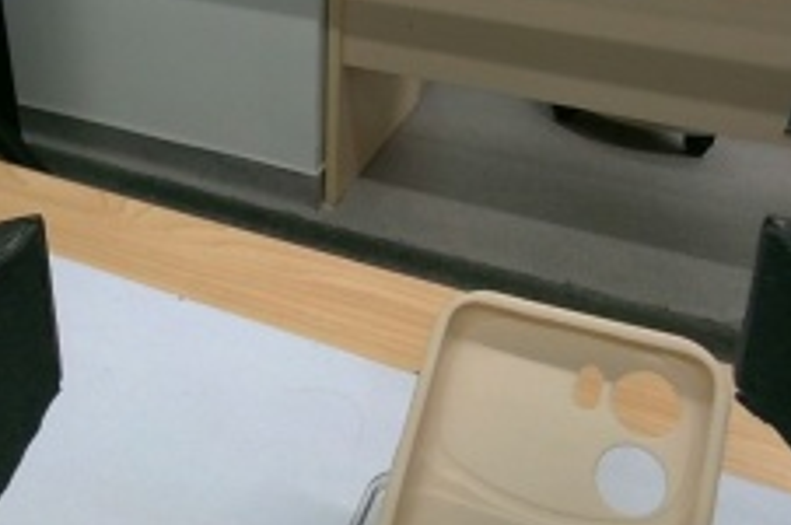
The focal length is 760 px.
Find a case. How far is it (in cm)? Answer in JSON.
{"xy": [547, 477], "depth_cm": 21.0}
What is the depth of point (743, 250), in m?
1.53
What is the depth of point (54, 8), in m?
1.69
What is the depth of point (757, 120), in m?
1.22
